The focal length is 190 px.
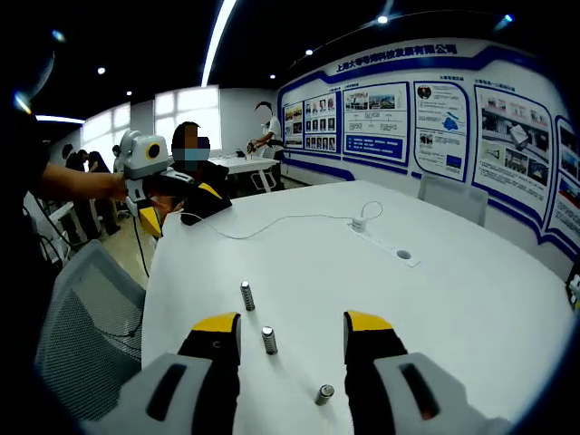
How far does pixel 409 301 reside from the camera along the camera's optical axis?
0.29m

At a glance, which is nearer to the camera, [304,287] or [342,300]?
[342,300]

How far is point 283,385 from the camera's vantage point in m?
0.18

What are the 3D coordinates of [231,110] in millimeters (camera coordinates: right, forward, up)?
(-1502, 3896, 2782)

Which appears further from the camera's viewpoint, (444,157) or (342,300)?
(444,157)

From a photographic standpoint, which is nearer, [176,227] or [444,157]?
[176,227]

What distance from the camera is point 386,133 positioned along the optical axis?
2021 millimetres

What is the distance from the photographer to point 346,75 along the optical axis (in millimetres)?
2187

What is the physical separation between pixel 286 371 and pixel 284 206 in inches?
24.71

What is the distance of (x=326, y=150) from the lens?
10.476 ft

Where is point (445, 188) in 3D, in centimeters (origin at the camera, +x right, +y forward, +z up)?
(80.0, 75.8, 19.0)

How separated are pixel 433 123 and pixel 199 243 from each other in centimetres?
228.0

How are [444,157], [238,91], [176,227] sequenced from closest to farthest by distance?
[176,227], [444,157], [238,91]

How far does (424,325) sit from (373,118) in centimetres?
259.8

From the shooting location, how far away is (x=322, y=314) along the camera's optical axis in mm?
290

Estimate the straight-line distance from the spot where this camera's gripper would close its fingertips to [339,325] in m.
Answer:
0.18

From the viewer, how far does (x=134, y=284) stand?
0.969 ft

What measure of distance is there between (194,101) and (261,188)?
3207 mm

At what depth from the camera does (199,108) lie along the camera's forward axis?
3548 mm

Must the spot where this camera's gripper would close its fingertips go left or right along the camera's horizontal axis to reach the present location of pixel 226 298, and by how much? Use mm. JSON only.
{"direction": "left", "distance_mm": 128}

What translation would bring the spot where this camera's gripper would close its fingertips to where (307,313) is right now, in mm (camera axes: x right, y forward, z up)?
(20, 168, -86)

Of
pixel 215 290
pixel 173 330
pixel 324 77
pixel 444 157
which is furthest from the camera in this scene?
pixel 324 77

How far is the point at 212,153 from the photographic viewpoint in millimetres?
4104

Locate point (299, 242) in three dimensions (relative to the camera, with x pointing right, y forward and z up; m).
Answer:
(0.017, 0.505, -0.048)

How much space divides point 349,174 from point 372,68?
1721mm

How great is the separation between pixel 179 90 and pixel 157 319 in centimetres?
507.1

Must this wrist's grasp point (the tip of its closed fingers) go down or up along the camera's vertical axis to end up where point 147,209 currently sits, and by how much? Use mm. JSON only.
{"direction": "up", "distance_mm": 81}
